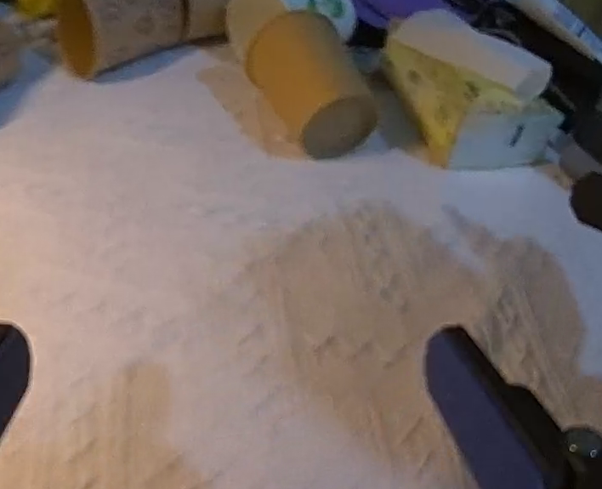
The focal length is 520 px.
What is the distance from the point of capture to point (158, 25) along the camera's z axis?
0.350 meters

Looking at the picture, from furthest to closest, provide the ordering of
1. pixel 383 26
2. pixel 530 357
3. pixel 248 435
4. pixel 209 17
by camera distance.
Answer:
pixel 383 26, pixel 209 17, pixel 530 357, pixel 248 435

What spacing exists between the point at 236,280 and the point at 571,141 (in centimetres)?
28.9

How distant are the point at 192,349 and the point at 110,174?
12.5 centimetres

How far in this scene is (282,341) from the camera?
232 mm

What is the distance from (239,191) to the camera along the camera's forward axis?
0.293m

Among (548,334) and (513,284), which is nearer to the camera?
(548,334)

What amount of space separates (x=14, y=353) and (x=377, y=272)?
196 mm

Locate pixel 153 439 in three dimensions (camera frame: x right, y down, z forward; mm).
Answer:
(-56, 79, 191)

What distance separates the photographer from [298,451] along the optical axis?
0.652 feet

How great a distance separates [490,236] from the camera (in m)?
0.296

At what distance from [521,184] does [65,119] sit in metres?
0.312

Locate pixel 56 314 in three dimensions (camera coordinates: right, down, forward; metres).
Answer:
(-0.111, 0.034, 0.220)

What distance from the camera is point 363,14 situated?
1.405 feet

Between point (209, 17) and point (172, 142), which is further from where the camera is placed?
point (209, 17)

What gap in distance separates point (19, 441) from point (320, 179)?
0.709ft

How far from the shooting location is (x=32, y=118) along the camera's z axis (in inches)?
12.24

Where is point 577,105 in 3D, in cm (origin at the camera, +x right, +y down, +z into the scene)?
(24.2, -11.0, 39.2)

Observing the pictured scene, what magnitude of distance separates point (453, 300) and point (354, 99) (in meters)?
0.125

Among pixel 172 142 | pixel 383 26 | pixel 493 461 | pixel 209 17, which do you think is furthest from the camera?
pixel 383 26

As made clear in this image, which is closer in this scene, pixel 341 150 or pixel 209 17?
pixel 341 150

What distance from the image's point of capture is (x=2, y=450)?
172 millimetres

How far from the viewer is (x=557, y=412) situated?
0.222 meters
